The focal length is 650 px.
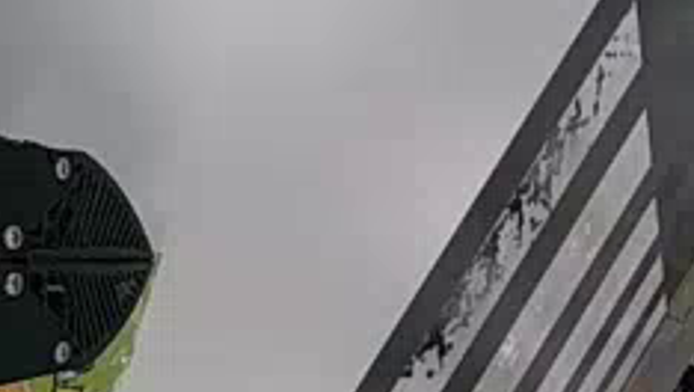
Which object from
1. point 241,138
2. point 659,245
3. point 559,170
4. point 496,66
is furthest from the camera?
point 659,245

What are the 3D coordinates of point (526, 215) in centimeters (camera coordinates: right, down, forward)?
(69.1, 7.7, 249.5)

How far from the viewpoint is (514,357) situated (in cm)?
306.0

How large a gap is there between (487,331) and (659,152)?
1.60m

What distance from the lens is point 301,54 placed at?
0.29 meters

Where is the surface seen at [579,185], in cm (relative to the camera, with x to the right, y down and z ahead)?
(100.0, -4.1, 279.0)

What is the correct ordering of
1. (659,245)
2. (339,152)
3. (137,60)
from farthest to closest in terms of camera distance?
(659,245)
(339,152)
(137,60)

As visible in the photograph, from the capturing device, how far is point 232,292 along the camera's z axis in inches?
12.35

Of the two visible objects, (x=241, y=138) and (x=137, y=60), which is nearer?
(x=137, y=60)

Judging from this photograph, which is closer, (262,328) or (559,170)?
(262,328)

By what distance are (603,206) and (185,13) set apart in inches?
125.89

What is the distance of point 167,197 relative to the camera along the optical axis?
0.26 meters

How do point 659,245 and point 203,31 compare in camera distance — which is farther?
point 659,245

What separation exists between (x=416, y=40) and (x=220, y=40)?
0.412 feet

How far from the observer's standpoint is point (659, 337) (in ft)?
19.24

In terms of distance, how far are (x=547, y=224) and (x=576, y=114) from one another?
0.48 meters

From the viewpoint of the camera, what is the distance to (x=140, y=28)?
231 millimetres

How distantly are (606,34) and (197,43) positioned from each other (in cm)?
241.6

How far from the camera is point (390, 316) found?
0.43 meters

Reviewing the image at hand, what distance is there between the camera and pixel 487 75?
0.41 metres

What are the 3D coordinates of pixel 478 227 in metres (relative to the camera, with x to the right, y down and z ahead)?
(0.454, 0.110, 2.227)

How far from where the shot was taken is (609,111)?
2.72 metres

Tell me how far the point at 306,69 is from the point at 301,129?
0.092ft
